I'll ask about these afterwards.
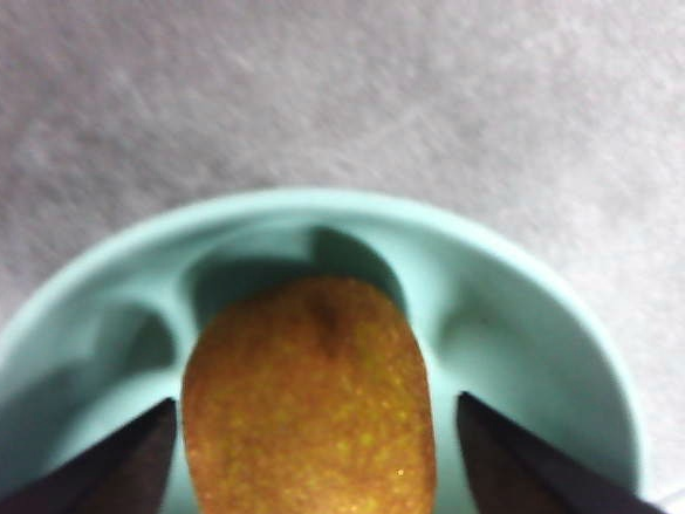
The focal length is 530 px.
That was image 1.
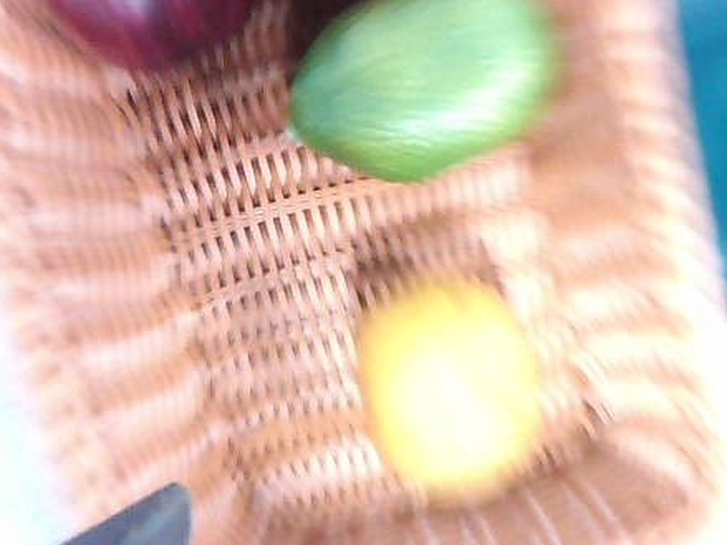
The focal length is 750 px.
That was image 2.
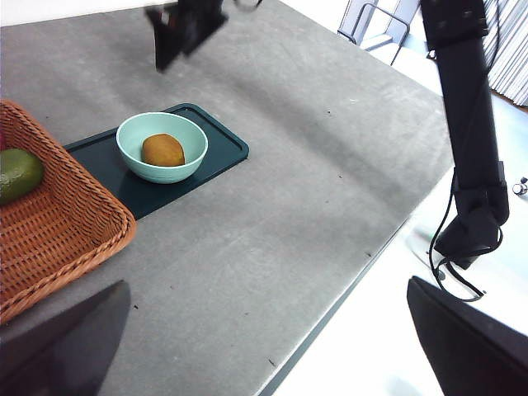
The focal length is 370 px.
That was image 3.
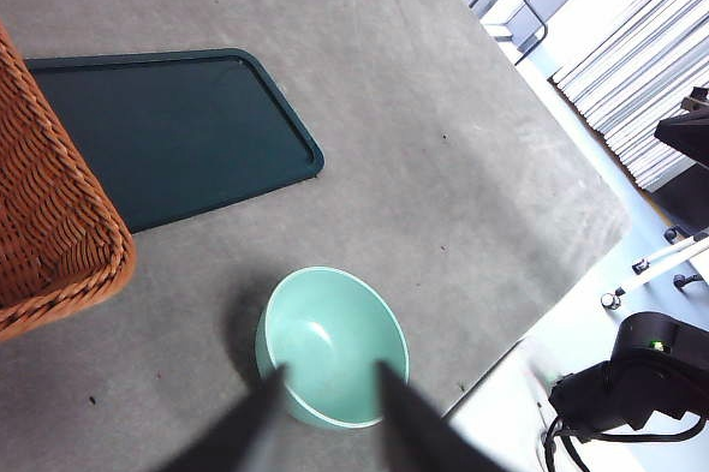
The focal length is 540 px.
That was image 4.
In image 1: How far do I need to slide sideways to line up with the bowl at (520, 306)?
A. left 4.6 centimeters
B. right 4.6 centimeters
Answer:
B. right 4.6 centimeters
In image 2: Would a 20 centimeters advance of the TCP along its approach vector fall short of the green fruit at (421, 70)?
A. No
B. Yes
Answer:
A. No
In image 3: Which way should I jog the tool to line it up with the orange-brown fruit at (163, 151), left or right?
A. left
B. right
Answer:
A. left
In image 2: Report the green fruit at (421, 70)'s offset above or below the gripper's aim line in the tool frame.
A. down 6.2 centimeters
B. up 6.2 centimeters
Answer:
B. up 6.2 centimeters
